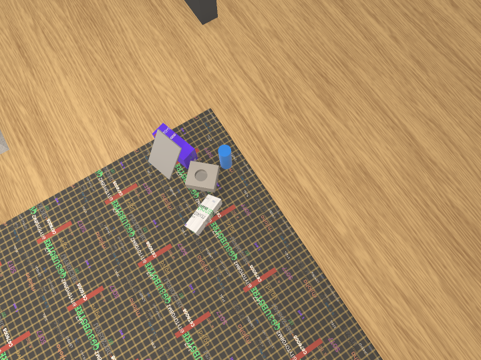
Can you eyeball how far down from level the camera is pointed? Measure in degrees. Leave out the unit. 73
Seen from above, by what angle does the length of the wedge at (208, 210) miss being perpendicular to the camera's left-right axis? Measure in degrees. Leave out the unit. 36
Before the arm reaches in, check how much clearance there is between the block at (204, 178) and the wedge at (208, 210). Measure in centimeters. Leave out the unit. 0.6
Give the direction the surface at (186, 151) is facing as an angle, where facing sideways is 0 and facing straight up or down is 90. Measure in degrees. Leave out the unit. 89
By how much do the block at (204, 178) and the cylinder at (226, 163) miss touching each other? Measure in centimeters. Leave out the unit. 0.7
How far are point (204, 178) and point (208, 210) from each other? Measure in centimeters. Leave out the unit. 8.0
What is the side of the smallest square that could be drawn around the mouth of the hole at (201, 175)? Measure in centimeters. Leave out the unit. 2.8
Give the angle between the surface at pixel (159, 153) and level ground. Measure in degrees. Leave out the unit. 54
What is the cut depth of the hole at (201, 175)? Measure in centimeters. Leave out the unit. 1.2
